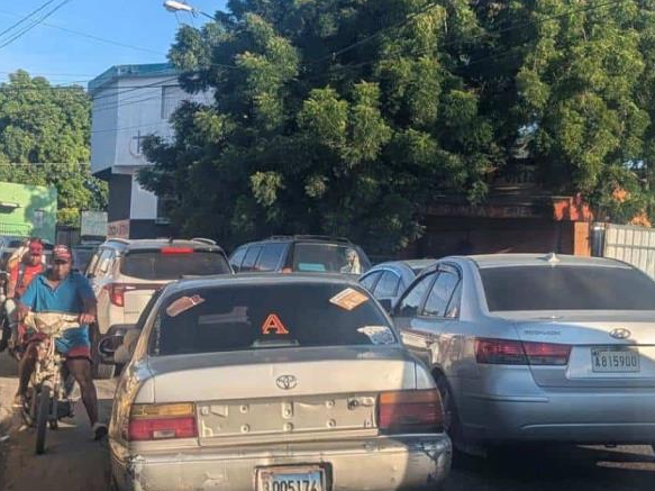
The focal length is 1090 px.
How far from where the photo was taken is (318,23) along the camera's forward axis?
82.2ft

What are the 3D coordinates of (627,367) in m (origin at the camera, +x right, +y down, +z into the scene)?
(2.02, 0.82, 7.32)

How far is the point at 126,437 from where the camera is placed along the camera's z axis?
569cm

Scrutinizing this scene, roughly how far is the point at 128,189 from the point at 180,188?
17.7 meters

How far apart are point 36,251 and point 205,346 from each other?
7.42 metres

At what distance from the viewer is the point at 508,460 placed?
28.5ft

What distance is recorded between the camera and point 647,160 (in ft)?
73.1

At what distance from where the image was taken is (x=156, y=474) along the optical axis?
5520mm

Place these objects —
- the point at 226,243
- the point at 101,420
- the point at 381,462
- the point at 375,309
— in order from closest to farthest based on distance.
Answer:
the point at 381,462 → the point at 375,309 → the point at 101,420 → the point at 226,243

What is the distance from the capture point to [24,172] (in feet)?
211

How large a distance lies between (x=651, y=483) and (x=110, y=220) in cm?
4081

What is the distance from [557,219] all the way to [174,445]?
65.3ft

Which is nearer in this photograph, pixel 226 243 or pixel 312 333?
pixel 312 333

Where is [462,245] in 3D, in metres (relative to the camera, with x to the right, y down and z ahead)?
(3.27, 0.00, 26.39)

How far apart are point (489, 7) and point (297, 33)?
4.81m

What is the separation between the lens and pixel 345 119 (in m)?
21.8

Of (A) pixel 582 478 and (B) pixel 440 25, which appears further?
(B) pixel 440 25

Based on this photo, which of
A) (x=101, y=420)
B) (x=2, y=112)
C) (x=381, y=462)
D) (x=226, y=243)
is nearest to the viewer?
(x=381, y=462)

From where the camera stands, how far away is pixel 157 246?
1323 cm

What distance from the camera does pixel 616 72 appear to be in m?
21.3

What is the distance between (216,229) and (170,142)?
764cm

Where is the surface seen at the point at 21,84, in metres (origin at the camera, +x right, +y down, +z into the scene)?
(-18.03, -9.48, 64.09)

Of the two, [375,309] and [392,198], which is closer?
[375,309]
